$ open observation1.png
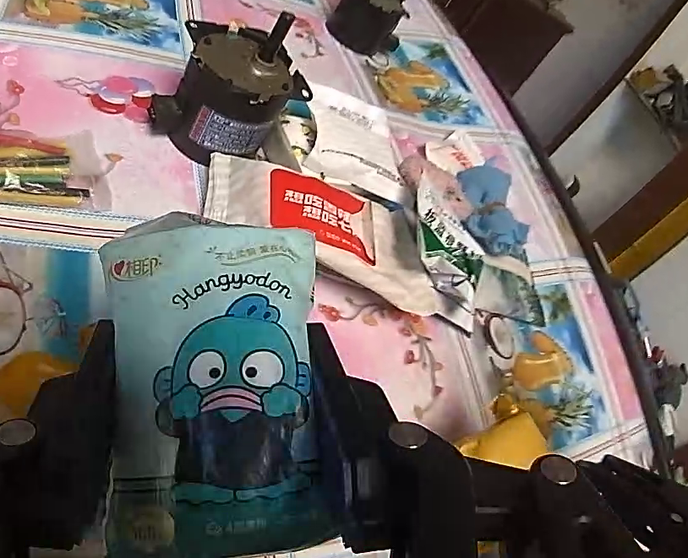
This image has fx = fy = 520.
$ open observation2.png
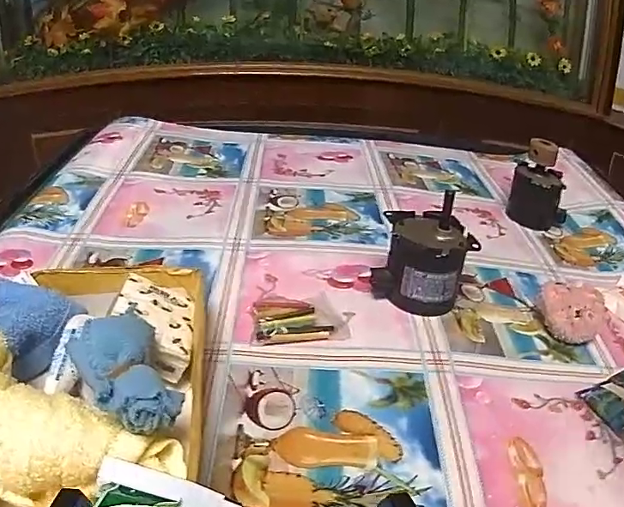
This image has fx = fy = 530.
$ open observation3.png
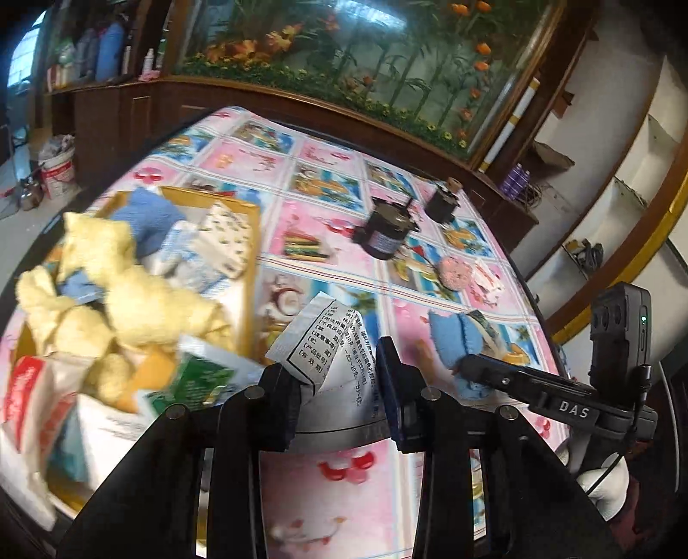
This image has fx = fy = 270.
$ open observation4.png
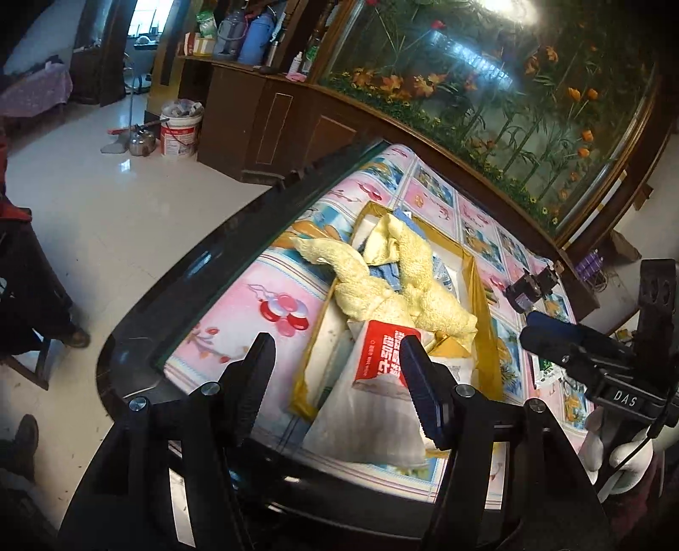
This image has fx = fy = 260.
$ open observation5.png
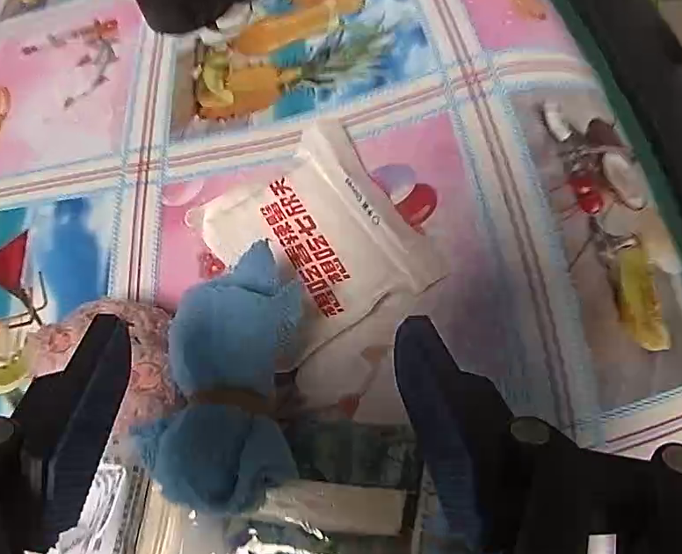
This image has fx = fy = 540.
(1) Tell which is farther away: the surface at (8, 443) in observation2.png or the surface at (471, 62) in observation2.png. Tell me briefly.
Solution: The surface at (471, 62) in observation2.png.
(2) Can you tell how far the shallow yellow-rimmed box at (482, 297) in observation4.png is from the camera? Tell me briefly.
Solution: 30.6cm.
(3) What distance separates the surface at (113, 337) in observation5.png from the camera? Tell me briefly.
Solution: Roughly 10.3cm.
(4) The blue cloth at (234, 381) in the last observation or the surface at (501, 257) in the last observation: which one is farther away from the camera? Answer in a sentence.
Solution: The surface at (501, 257) in the last observation is the farther one.
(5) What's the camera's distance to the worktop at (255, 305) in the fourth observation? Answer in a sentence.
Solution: The depth is 21.7cm.
